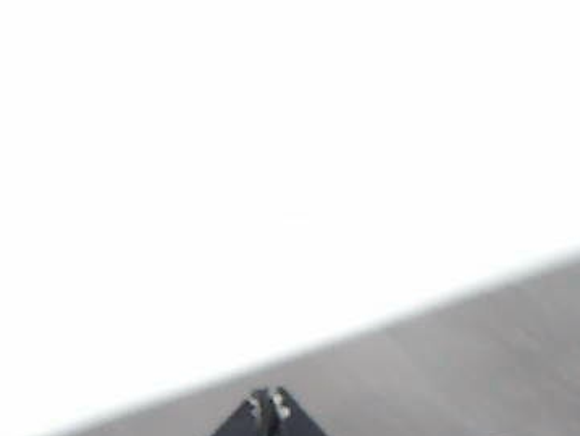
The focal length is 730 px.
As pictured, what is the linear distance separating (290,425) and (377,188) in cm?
78.1

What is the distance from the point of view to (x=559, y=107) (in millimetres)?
933

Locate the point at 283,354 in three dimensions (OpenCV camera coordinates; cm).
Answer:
(-0.8, 16.8, 89.1)

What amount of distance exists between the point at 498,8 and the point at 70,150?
0.503m

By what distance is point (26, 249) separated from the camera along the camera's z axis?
76.8cm

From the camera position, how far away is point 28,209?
2.491ft

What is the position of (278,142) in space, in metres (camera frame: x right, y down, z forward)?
(-0.013, -0.084, 0.826)

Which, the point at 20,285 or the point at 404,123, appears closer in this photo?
the point at 20,285

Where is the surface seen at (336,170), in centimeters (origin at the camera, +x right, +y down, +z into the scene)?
(5.4, -5.5, 85.8)

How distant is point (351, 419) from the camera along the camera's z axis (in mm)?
762

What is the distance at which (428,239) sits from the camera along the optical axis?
0.933 m

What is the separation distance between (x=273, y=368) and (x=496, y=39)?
1.525ft

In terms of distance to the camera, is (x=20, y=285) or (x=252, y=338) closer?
(x=20, y=285)

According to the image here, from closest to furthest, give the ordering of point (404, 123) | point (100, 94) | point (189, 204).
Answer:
point (100, 94), point (189, 204), point (404, 123)

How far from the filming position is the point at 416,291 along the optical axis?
0.952 metres

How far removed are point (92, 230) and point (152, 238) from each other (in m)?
0.065

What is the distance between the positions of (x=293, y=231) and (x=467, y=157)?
0.237m

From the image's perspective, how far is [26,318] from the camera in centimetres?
78.5

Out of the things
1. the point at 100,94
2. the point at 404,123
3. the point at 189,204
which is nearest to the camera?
the point at 100,94

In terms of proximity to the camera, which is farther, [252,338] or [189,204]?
[252,338]

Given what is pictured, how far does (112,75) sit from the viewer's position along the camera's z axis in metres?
0.754

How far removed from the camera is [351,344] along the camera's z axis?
0.888 meters

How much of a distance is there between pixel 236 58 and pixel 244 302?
0.924 feet
